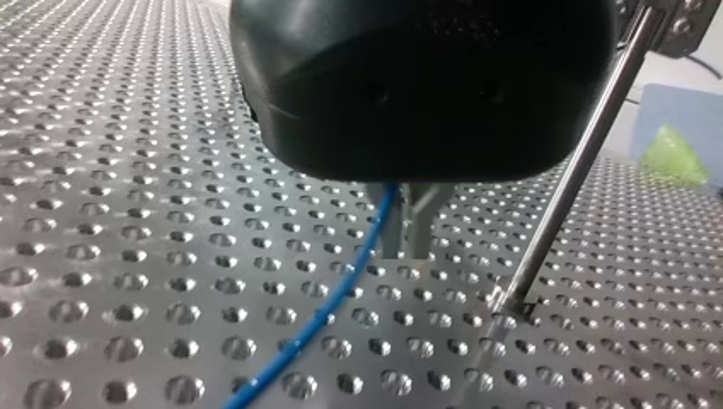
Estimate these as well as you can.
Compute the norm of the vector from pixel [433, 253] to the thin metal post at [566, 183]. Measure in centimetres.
6.6 centimetres

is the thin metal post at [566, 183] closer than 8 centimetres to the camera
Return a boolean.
False

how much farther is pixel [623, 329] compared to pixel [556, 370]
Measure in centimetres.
4.0 centimetres

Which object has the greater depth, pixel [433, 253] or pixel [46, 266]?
Pixel [433, 253]

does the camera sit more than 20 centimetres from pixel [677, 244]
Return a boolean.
True

